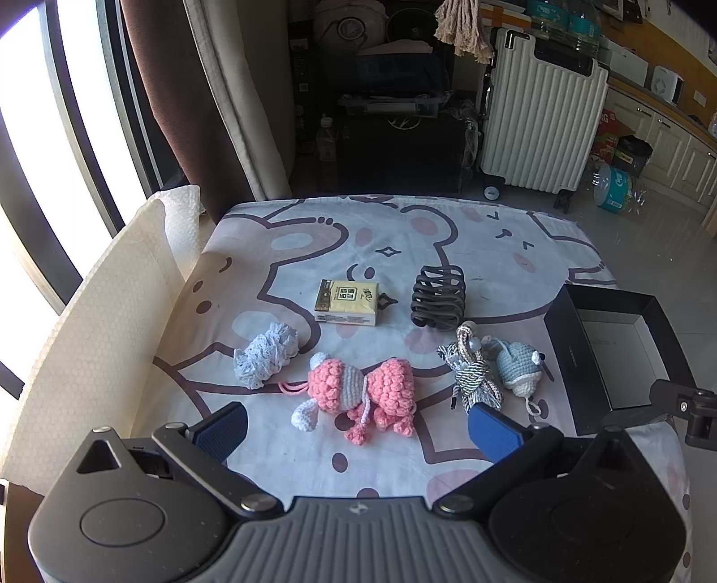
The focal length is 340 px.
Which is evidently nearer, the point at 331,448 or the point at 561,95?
the point at 331,448

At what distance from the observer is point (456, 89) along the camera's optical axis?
1024mm

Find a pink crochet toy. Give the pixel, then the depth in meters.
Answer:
(358, 395), 0.317 meters

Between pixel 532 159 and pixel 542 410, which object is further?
pixel 532 159

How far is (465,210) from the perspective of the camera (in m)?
0.559

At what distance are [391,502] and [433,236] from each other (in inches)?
19.94

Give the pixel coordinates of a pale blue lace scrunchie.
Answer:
(265, 354)

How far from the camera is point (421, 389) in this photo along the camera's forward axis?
0.355 metres

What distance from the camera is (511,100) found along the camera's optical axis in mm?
671

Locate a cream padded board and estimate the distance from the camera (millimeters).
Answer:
(103,340), 285 millimeters

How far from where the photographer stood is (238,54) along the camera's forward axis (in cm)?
32.4

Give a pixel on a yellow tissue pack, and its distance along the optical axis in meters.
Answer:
(347, 302), 0.396 meters

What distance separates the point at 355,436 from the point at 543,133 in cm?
94.4

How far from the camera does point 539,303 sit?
1.417 ft

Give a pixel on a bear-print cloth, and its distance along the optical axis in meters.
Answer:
[278,448], 0.317 meters

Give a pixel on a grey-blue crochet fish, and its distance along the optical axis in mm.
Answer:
[520,363], 325 mm

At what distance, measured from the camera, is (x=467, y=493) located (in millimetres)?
63

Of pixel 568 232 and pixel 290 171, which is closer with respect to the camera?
pixel 568 232

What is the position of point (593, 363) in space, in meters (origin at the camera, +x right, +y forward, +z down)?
(0.254, 0.296, 0.038)

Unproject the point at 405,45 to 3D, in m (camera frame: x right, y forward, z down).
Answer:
(0.126, 0.649, -0.758)

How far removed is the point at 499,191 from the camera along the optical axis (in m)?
0.901

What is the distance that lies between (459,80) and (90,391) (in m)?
1.430

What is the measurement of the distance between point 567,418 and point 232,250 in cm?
54.0
